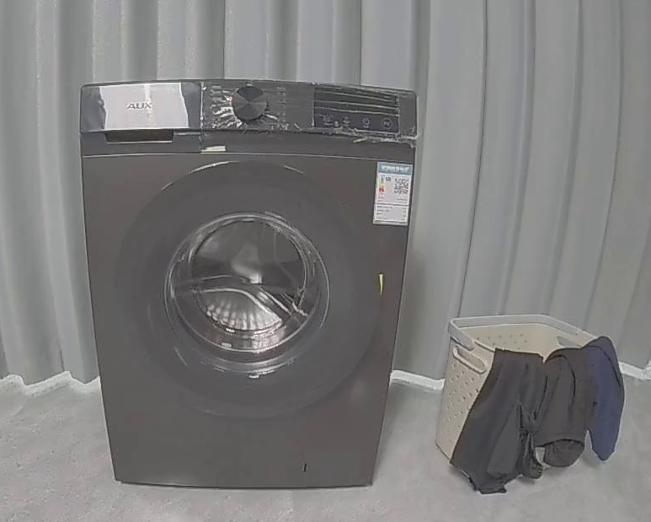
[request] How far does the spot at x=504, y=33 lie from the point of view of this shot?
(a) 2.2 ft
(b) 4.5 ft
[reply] (b)
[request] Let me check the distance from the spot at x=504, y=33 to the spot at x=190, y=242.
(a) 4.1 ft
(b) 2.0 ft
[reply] (a)
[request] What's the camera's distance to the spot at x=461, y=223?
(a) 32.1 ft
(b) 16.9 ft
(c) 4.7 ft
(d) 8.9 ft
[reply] (c)
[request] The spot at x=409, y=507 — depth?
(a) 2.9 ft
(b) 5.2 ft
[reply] (a)
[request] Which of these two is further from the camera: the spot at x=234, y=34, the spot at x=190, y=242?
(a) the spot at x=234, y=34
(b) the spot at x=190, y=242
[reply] (a)
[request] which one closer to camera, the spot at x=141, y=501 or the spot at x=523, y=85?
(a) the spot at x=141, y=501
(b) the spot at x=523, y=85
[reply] (a)
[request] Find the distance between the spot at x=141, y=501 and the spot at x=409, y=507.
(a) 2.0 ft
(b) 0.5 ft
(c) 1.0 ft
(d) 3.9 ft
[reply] (a)
